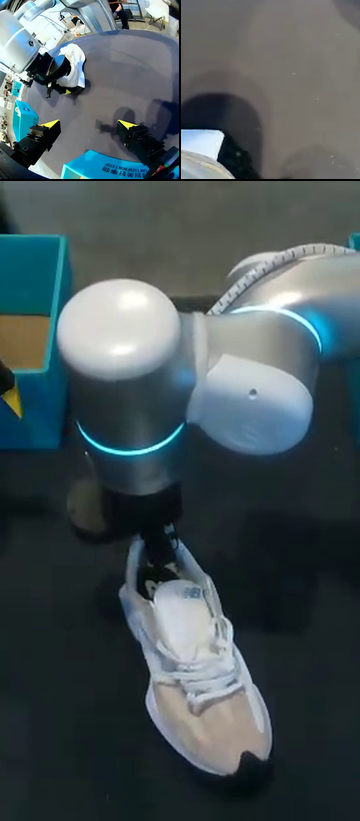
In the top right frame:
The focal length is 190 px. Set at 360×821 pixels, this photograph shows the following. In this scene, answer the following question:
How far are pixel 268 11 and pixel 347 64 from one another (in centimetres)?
8.4

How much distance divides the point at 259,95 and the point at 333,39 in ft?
0.29

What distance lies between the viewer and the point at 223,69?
5.58 inches

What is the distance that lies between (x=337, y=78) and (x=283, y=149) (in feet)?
0.26

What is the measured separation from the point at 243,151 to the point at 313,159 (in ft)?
0.19

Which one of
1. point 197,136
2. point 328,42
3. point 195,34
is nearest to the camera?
point 197,136

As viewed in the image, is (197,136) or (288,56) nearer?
(197,136)

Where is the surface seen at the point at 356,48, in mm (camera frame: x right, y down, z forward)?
(86, -46, 175)

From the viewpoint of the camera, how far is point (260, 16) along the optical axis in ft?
0.51

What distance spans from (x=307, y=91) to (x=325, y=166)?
6.5 cm

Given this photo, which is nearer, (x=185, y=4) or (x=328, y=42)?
(x=185, y=4)

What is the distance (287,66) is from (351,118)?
73mm

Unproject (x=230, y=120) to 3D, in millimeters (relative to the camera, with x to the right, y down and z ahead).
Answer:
(-29, 23, 136)

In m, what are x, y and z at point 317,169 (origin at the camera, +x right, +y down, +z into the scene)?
(0.041, 0.065, 0.145)

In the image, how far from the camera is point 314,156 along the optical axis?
146 millimetres

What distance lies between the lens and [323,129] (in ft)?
0.50

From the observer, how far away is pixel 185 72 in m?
0.14

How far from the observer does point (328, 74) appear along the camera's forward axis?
0.16 m

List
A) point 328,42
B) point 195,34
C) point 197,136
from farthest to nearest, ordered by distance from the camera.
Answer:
point 328,42 > point 195,34 > point 197,136

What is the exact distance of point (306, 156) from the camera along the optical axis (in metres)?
0.14

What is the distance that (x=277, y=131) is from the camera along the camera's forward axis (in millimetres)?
143

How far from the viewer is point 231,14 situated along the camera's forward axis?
0.15 m
